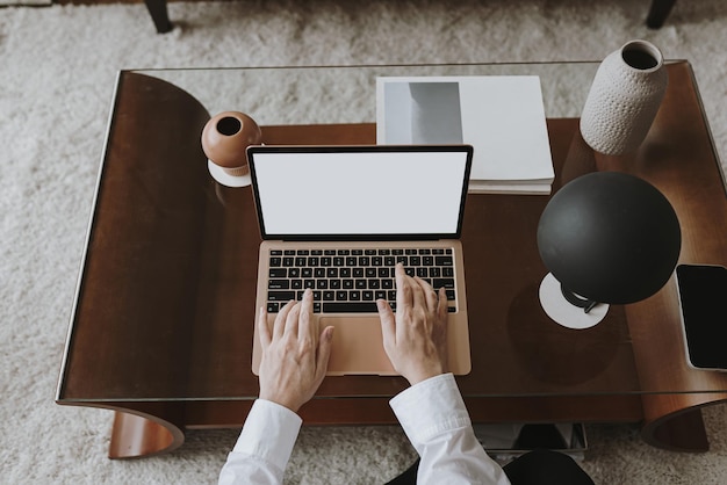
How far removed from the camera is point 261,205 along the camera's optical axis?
40.6 inches

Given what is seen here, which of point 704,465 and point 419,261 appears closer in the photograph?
point 419,261

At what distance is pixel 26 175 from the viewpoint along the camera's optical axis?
5.44ft

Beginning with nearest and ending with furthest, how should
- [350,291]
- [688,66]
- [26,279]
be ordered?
[350,291], [688,66], [26,279]

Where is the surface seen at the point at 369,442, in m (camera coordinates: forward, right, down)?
(1.38, 0.01, 0.40)

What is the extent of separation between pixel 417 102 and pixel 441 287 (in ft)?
1.14

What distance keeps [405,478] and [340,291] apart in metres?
0.32

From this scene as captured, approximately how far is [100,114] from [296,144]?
74cm

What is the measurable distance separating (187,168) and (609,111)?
27.5 inches

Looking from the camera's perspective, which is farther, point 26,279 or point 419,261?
point 26,279

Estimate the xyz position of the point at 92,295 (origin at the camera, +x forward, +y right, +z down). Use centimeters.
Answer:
(104, -41, 8)

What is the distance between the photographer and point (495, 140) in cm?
117

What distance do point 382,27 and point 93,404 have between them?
125cm

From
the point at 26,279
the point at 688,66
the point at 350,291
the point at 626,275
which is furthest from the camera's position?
the point at 26,279

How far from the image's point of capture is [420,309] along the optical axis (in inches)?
38.6

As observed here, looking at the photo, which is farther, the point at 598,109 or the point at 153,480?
the point at 153,480

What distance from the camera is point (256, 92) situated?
1309 millimetres

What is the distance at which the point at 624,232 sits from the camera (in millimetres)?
772

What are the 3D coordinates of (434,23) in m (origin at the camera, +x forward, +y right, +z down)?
(1.85, 0.19, -0.59)

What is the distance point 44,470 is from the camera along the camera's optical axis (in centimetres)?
138

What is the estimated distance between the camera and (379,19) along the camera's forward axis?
6.10 feet

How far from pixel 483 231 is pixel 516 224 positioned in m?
0.06

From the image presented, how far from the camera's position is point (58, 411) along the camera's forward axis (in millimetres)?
1431
